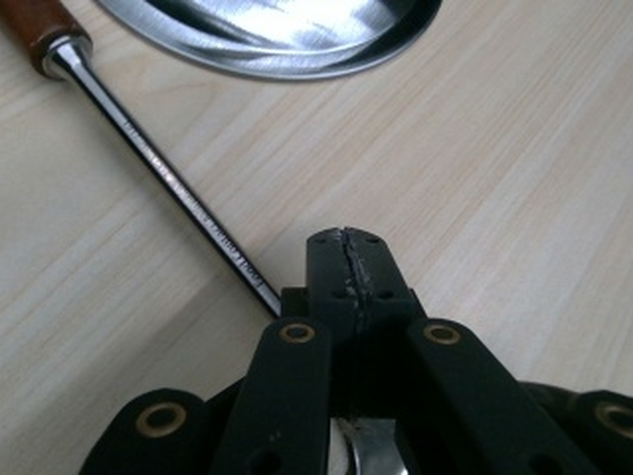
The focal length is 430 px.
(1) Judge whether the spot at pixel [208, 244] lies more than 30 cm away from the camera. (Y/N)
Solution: N.
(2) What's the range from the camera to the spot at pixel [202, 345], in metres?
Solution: 0.111
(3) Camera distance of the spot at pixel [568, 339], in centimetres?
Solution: 14.0
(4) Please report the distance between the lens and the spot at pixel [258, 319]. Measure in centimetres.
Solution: 11.7
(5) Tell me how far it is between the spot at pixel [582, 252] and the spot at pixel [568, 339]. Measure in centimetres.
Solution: 3.2
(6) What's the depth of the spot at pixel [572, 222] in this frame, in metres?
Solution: 0.154
